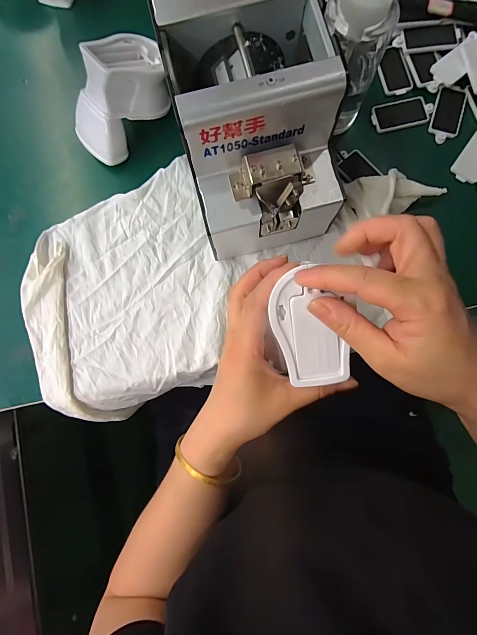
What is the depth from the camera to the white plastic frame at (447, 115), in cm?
37.5
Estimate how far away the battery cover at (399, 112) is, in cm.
37.9
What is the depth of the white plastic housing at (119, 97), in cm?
34.8
